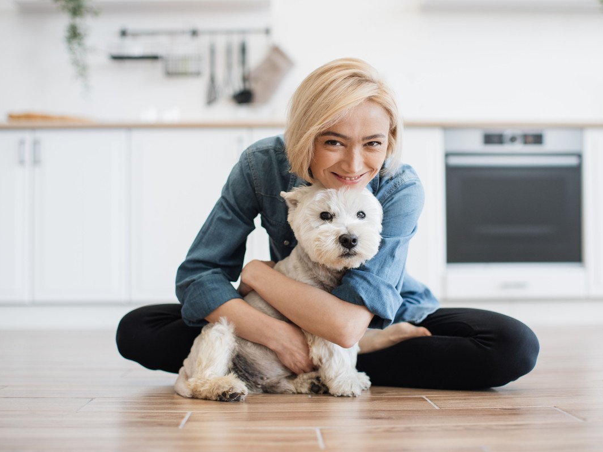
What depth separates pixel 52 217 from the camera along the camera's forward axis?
3.12 meters

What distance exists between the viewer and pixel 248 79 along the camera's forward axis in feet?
12.3

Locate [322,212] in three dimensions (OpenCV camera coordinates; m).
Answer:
(0.05, -0.03, 1.38)

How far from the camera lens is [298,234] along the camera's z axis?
1.42m

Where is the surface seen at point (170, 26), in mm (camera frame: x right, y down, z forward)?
(-889, -1355, 3776)

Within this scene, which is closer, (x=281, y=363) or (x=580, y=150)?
(x=281, y=363)

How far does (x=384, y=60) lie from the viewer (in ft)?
12.5

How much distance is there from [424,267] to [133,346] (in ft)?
6.18

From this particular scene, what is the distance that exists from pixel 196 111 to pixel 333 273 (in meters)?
2.61

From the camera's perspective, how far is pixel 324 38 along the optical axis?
12.5 ft

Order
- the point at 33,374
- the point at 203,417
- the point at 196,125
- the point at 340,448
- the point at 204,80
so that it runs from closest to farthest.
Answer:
1. the point at 340,448
2. the point at 203,417
3. the point at 33,374
4. the point at 196,125
5. the point at 204,80

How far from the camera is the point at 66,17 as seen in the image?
3769 millimetres

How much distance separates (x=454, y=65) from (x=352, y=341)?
9.73 feet

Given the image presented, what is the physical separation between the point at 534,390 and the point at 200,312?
954 millimetres

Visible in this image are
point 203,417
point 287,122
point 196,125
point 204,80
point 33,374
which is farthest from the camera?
point 204,80

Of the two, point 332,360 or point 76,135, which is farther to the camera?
point 76,135

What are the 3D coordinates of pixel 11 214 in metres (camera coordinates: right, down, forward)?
(-1.63, -0.06, 3.13)

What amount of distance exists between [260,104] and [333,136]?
249 cm

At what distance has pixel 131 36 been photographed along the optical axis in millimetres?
3778

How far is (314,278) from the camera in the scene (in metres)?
1.46

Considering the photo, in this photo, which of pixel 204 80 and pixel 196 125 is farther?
pixel 204 80

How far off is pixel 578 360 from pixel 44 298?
2.67 meters

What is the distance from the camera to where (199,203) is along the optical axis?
3134 millimetres
